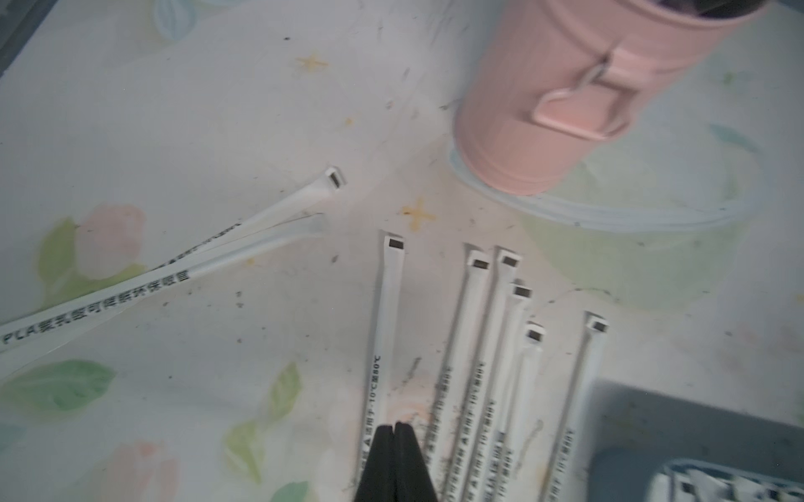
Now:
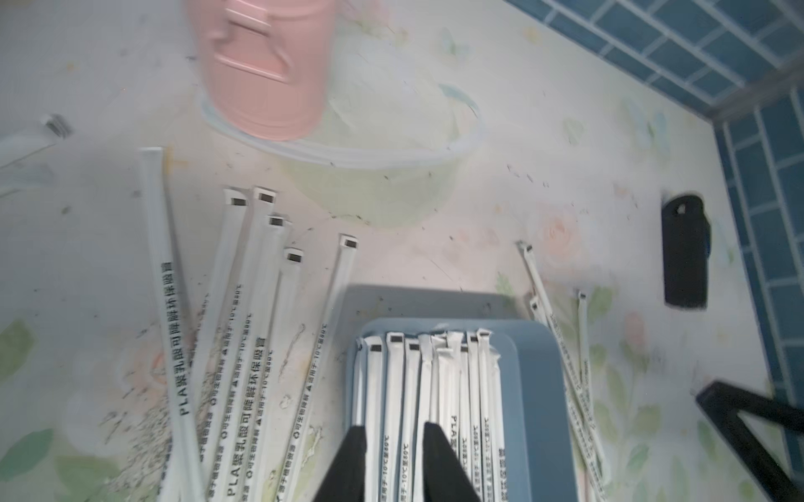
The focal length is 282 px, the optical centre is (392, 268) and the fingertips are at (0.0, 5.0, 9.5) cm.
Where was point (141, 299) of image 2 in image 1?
[386, 359]
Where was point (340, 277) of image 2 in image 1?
[589, 369]
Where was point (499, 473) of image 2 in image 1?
out of view
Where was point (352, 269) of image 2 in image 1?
[601, 359]
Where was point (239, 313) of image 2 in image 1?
[480, 396]
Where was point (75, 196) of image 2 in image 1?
[342, 246]
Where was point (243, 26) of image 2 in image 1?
[605, 84]
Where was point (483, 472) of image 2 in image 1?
out of view
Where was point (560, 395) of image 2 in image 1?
out of view
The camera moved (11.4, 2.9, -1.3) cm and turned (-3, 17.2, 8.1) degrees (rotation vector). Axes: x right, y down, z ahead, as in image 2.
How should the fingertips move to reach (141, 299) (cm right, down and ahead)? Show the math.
Match in image 1: (386, 359)
Lens distortion: small
With the camera's turn undone = (386, 359) rotated by (3, -17.2, -8.1) degrees = (312, 353)
Parallax in x = 312 - 141 = 171 px
Pixels from centre = 312 - 392 = -80 px
Depth = (focal length · move right - pixels from centre · move ahead) / parallax = (282 · 11.4 - (-80) · (-1.3)) / 171 = (3214.8 - 104) / 171 = 3110.8 / 171 = 18.2 cm
Right of the camera ≈ -16.3 cm
Down from the camera ≈ 1.8 cm
From the fingertips = (right, down, depth) - fingertips = (-16.3, 1.8, 18.2) - (0.0, 5.0, 9.5) = (-16.3, -3.2, 8.7) cm
Would the fingertips close on that exact spot? no
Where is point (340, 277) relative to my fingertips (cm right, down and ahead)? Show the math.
Match in image 1: (589, 369)
Lens distortion: small
With the camera's turn undone = (589, 369) rotated by (3, -17.2, -8.1) degrees = (490, 321)
Parallax in x = 490 - 340 = 150 px
Pixels from centre = 490 - 392 = 98 px
Depth = (focal length · move right - pixels from centre · move ahead) / parallax = (282 · 11.4 - 98 · (-1.3)) / 150 = (3214.8 - (-127.4)) / 150 = 3342.2 / 150 = 22.3 cm
Right of the camera = (x - centre x) · depth / focal length = (340 - 392) · 22.3 / 282 = -4.1 cm
Down from the camera = (y - centre y) · depth / focal length = (277 - 268) · 22.3 / 282 = 0.7 cm
From the fingertips = (right, down, depth) - fingertips = (-4.1, 0.7, 22.3) - (0.0, 5.0, 9.5) = (-4.1, -4.3, 12.8) cm
Would the fingertips close on that exact spot? no
